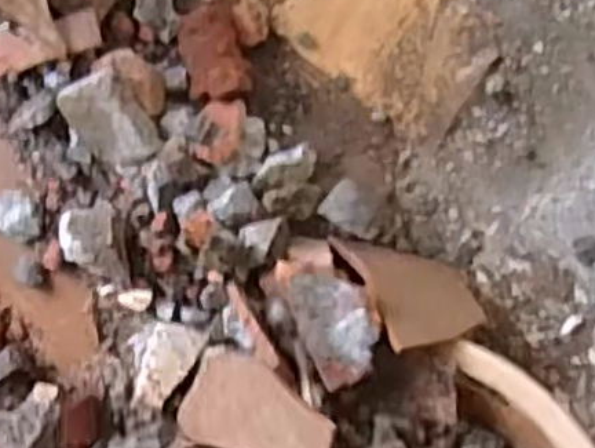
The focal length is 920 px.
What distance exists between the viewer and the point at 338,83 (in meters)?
0.882

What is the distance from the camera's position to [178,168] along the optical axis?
83.5cm

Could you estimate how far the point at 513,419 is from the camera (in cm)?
83.6

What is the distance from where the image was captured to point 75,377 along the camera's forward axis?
906mm

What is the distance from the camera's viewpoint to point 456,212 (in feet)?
2.920

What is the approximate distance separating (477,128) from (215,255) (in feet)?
0.909

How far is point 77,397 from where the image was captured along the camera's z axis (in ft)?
2.972

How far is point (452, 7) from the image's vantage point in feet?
2.859

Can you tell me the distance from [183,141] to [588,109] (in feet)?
1.254

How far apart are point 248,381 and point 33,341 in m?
0.233

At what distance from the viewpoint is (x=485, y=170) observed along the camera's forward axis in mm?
885

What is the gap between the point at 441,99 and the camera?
2.876 ft

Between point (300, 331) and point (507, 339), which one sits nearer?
point (300, 331)

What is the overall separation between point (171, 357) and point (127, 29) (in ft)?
1.022

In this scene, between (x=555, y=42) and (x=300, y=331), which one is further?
(x=555, y=42)

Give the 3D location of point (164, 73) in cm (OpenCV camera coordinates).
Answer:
(-12.6, -14.2, 87.4)

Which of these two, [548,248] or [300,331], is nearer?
[300,331]

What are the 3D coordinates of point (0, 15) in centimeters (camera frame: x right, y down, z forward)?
(-26.8, -18.8, 83.5)

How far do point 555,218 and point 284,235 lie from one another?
263 mm

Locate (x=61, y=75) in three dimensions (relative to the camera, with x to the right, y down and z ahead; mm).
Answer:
(-214, -135, 837)

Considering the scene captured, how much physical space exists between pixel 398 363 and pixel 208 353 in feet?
0.611
